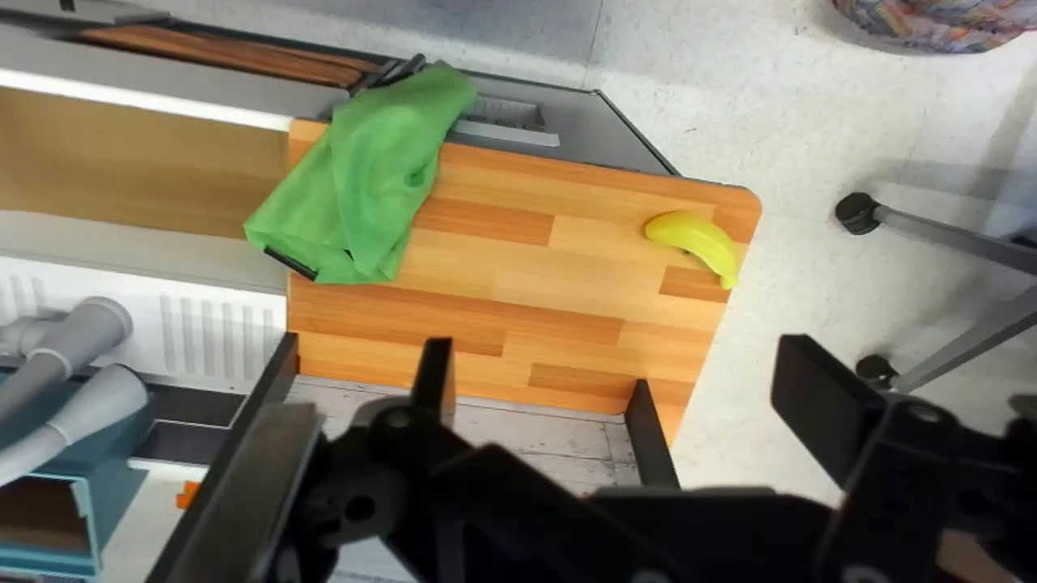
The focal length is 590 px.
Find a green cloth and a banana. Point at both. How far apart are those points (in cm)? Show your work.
Green cloth: pixel (333, 217), depth ~ 48.4 cm
Banana: pixel (678, 229), depth ~ 50.1 cm
Difference in the image plane ~ 28.6 cm
Depth difference = 50.1 - 48.4 = 1.7 cm
Distance = sqrt(difference in the image plane**2 + depth difference**2) = sqrt(28.6**2 + 1.7**2) = 28.7 cm
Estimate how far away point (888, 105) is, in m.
1.148
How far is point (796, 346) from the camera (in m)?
0.151
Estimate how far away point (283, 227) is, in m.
0.488
